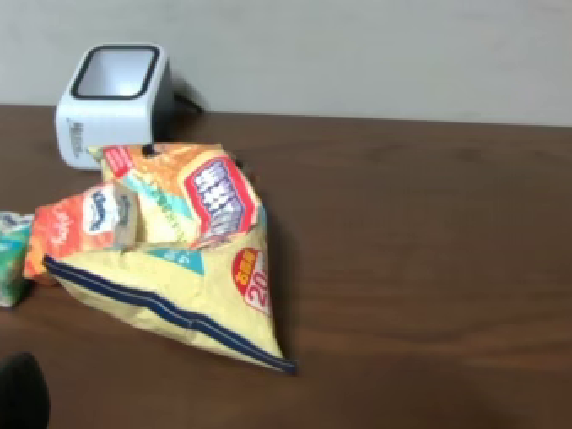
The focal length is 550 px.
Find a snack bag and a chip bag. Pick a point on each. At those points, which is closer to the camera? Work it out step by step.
Snack bag: pixel (85, 223), depth ~ 34.9 cm
Chip bag: pixel (181, 286), depth ~ 27.7 cm
Depths: 27.7 < 34.9
Closer: chip bag
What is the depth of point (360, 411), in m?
0.286
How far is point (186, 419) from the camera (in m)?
0.283
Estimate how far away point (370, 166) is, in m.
0.514
